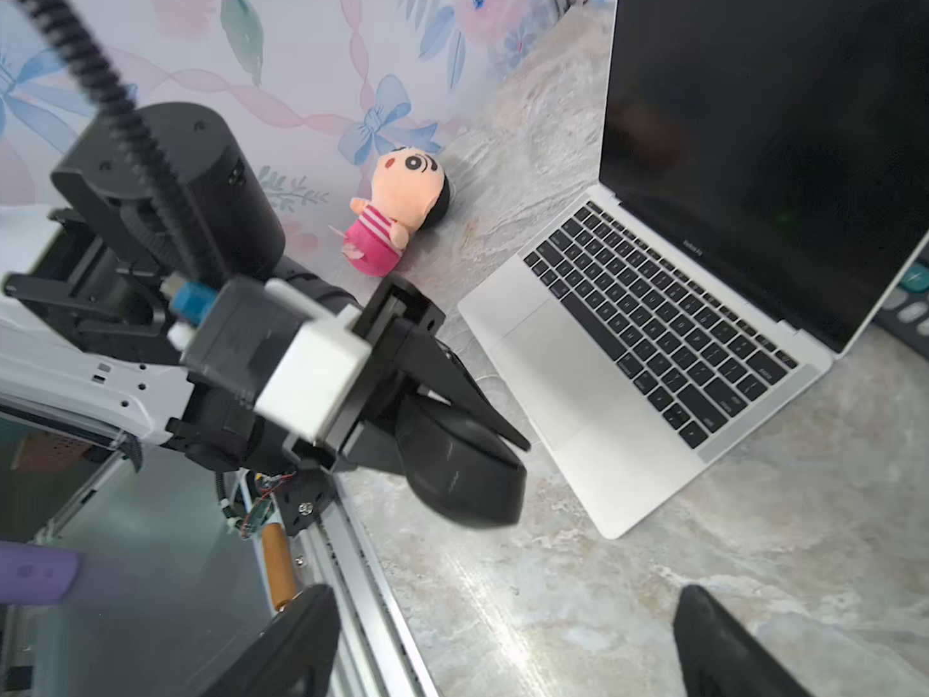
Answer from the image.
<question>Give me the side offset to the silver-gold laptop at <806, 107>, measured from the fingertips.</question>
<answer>Right: 186 millimeters.</answer>
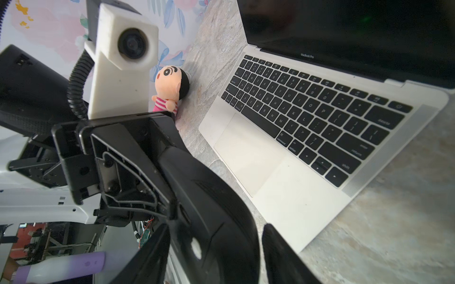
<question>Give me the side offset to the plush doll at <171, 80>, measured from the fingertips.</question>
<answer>Left: 138 millimeters.</answer>
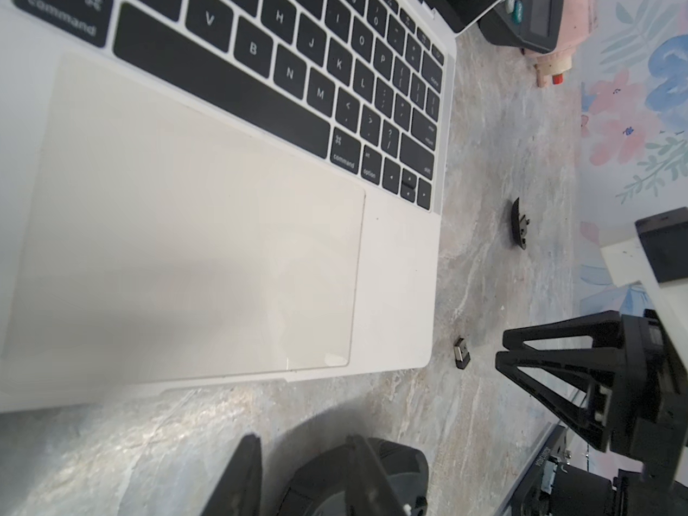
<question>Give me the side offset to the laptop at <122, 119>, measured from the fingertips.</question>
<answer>Left: 55 millimeters.</answer>
